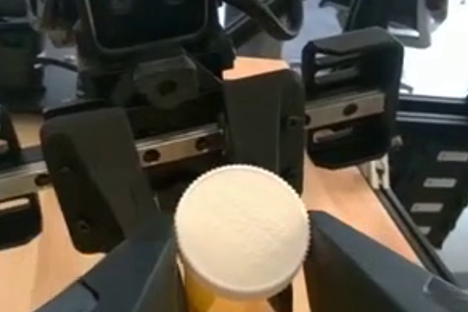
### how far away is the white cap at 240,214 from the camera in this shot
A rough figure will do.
The white cap at 240,214 sits about 9 cm away.

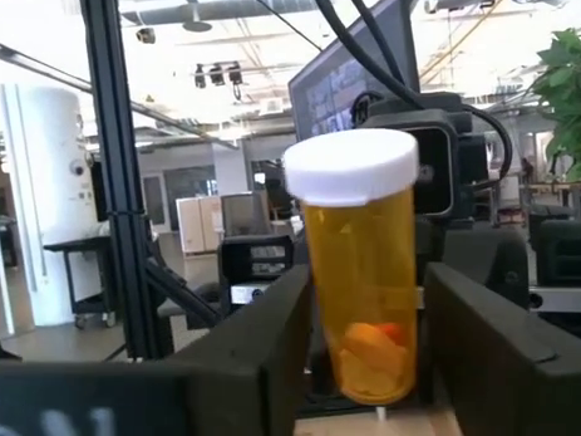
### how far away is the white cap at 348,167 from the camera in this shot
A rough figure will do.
The white cap at 348,167 sits about 7 cm away.

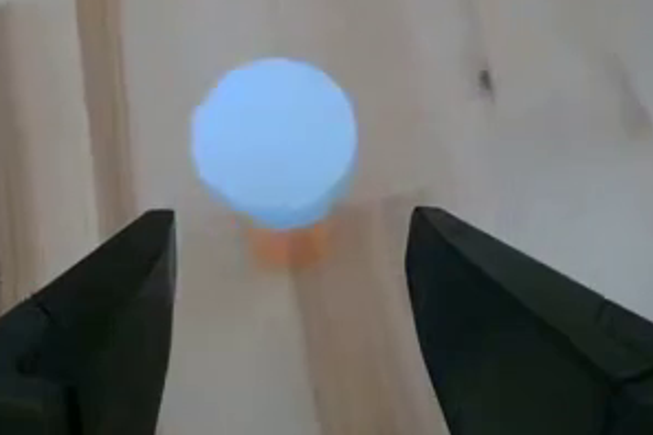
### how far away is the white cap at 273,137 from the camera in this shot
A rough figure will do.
The white cap at 273,137 sits about 11 cm away.

